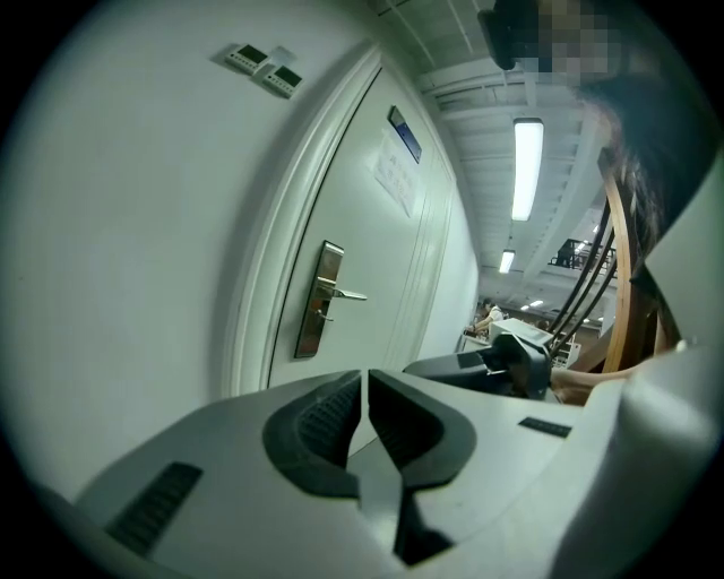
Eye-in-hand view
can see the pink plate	false
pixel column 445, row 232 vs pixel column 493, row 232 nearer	pixel column 445, row 232
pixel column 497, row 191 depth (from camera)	150.9 cm
